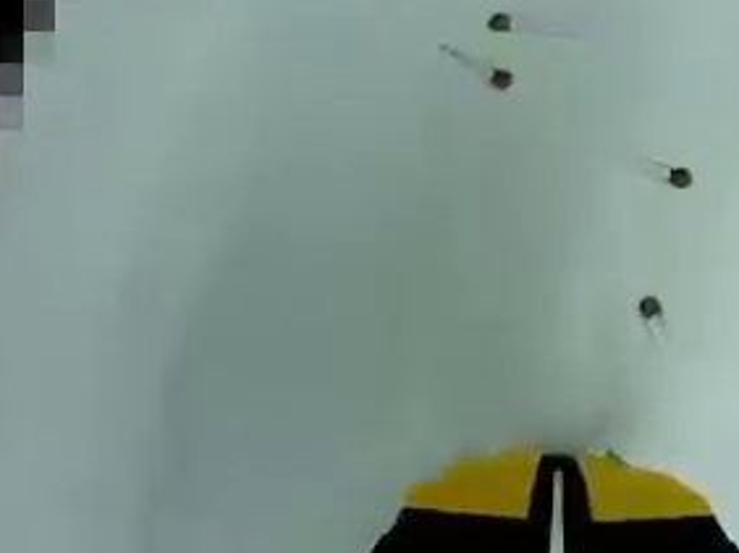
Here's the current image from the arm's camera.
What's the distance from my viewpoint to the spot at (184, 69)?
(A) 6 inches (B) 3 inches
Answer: (A)
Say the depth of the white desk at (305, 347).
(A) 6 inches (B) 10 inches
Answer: (A)
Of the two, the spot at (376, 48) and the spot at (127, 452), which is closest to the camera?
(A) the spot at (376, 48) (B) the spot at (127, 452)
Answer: (A)
